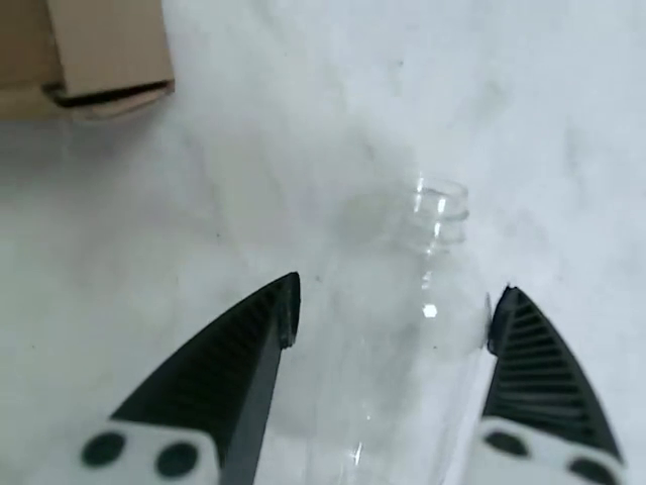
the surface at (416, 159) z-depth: 0.13 m.
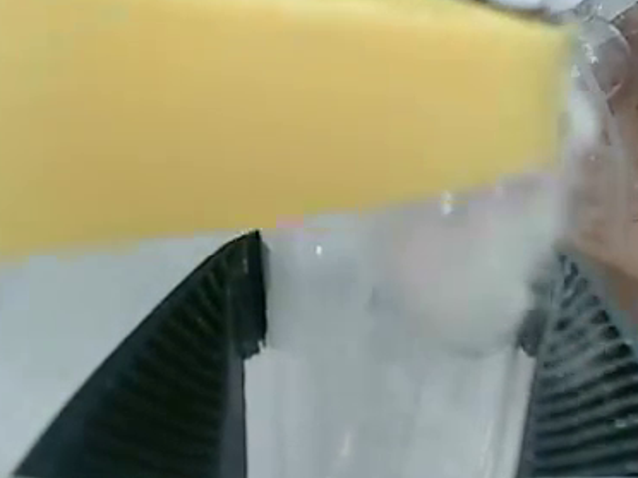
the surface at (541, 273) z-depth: 0.12 m.
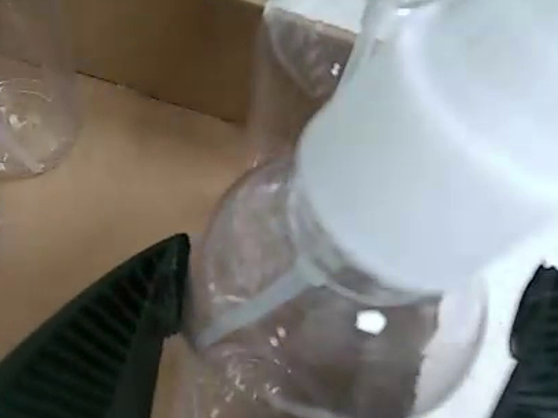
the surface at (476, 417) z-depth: 0.17 m.
